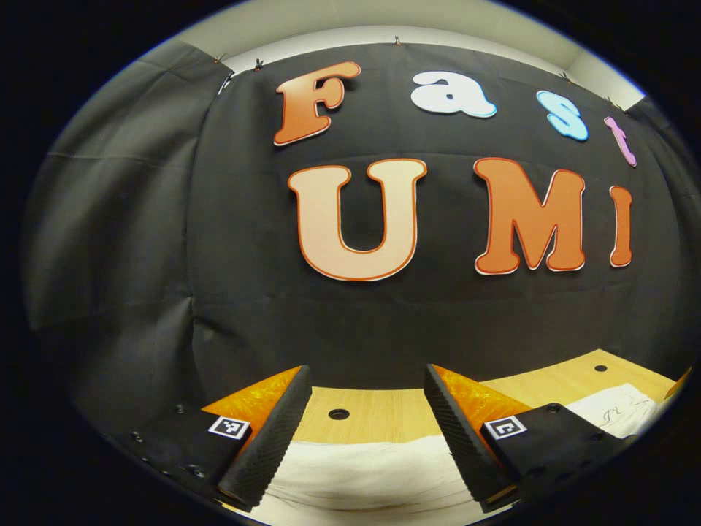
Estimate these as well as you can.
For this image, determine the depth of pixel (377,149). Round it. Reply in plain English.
Maybe 55 centimeters.
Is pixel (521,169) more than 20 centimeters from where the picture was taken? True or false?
True
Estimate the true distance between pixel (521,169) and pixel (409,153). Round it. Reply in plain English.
About 33 centimeters apart.
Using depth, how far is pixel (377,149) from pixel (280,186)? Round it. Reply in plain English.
That's roughly 29 centimeters.
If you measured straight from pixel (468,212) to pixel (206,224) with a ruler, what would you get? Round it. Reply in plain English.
I'd say 72 centimeters.
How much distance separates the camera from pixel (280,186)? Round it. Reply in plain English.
Approximately 61 centimeters.
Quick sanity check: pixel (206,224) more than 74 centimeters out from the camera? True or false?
False
